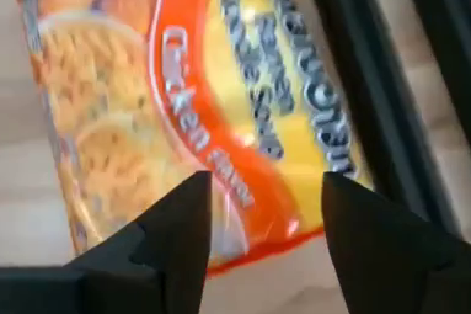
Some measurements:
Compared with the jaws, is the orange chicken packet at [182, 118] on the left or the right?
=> Left for the orange chicken packet at [182, 118].
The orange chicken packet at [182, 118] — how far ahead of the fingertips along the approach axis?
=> That'd be 25 mm.
